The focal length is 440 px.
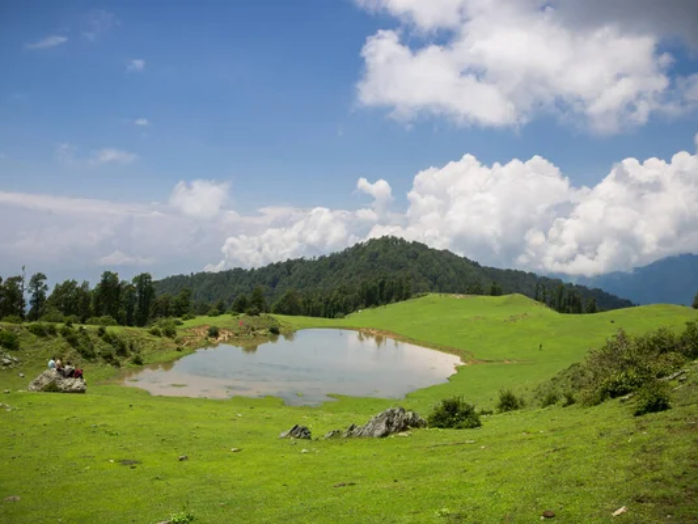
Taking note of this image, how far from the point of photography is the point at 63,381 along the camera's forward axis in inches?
1596

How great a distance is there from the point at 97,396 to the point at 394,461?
30938 millimetres

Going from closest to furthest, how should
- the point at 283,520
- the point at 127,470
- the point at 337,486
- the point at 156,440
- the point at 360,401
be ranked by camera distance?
1. the point at 283,520
2. the point at 337,486
3. the point at 127,470
4. the point at 156,440
5. the point at 360,401

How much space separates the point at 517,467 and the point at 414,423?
12921 millimetres

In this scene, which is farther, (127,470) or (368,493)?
(127,470)

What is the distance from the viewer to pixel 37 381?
4022cm

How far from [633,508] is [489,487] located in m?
4.67

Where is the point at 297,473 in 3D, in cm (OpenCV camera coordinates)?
(-230, 955, 2003)

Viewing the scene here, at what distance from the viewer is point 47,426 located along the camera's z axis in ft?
92.6

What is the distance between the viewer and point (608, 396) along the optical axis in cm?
2741

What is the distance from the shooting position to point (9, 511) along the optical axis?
53.1 feet

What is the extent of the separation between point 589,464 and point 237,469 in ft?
49.6

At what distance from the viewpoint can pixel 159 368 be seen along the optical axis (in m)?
68.0

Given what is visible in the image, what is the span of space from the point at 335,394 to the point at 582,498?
145ft

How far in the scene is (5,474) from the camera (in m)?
19.8

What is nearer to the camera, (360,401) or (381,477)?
(381,477)

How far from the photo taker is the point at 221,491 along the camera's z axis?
1802 centimetres

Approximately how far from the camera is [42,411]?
31.4 m

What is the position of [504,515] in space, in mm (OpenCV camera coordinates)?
(4332, 7055, 12347)

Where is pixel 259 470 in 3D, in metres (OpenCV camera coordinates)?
(-4.16, 9.78, 20.78)

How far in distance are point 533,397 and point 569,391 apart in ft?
25.7

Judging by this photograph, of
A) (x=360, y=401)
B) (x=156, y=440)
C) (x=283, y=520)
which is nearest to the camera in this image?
(x=283, y=520)
